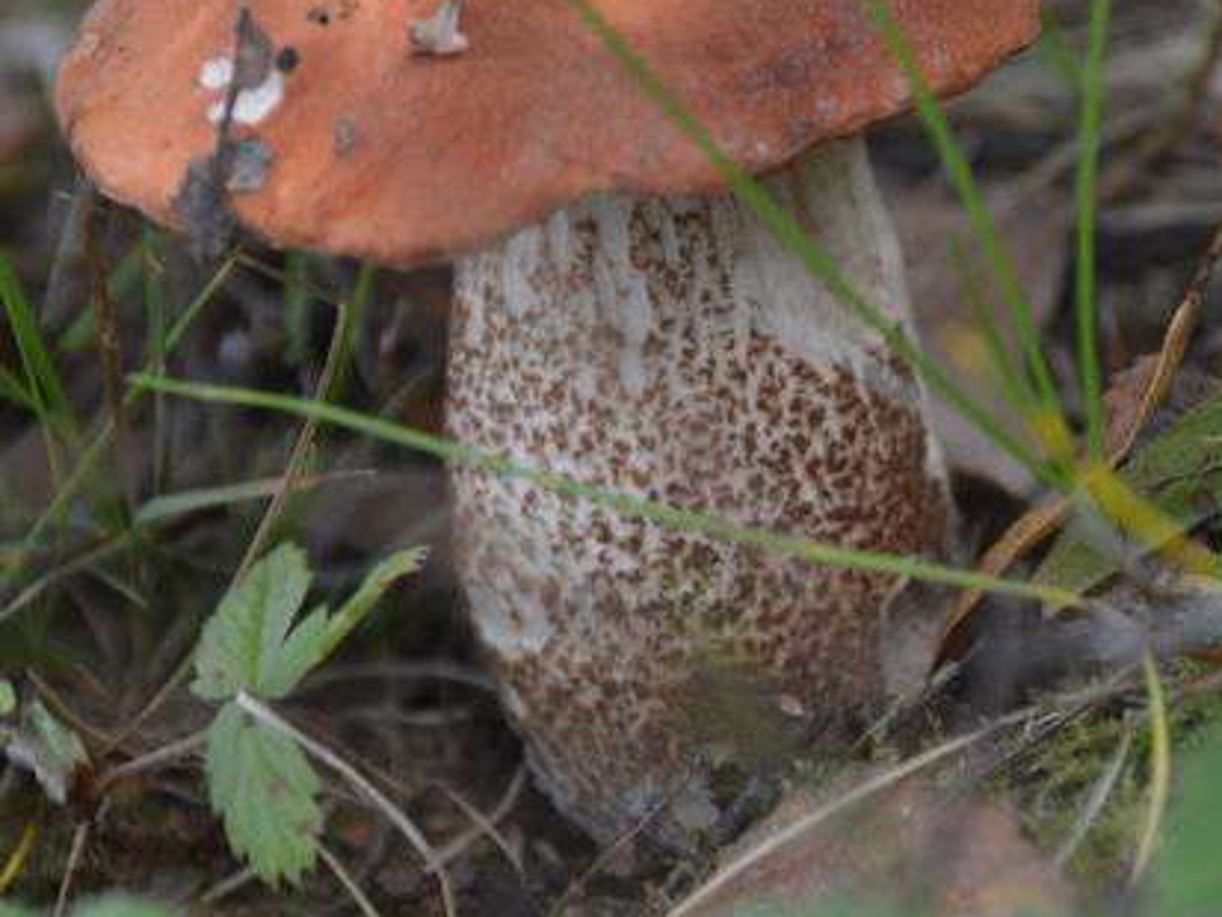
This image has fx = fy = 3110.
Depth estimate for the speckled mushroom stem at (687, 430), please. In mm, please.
324
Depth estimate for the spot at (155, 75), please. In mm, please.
299
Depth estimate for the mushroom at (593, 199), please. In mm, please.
319
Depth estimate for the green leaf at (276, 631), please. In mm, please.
305
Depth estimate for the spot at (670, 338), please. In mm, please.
323
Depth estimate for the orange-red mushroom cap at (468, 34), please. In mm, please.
284
